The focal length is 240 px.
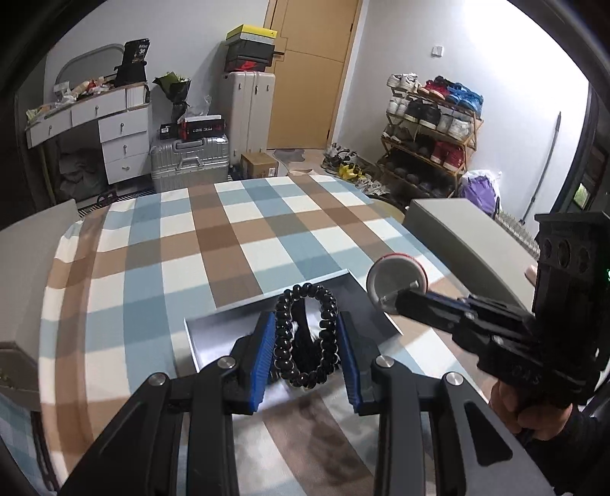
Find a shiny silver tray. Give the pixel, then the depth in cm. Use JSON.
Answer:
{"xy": [214, 336], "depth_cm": 21.3}

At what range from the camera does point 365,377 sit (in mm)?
72

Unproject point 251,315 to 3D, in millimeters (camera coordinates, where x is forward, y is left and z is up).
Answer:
(223, 53, -54)

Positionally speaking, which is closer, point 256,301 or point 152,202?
point 256,301

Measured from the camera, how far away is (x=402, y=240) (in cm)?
45.2

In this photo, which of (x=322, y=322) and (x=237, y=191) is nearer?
(x=322, y=322)

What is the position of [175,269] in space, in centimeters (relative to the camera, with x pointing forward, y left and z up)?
(29.9, 18.6, -1.3)

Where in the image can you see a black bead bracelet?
[307,336]

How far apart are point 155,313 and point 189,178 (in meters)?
1.180

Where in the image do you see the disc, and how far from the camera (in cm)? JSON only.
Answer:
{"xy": [396, 280], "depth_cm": 14.6}

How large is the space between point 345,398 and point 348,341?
163mm

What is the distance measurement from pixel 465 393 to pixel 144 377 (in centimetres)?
26.7

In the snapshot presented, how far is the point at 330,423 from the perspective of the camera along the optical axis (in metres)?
0.189

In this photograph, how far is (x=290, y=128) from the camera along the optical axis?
200.4 centimetres

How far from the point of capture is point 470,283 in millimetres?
391

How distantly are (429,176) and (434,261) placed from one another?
48.86 inches

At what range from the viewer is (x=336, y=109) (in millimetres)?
2041

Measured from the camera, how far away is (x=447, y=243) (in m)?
0.435

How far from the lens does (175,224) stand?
1.221 ft

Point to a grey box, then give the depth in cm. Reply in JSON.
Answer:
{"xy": [469, 232], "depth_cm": 44.4}

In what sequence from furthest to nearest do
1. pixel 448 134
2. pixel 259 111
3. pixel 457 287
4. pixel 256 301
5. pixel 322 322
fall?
pixel 259 111
pixel 448 134
pixel 457 287
pixel 256 301
pixel 322 322
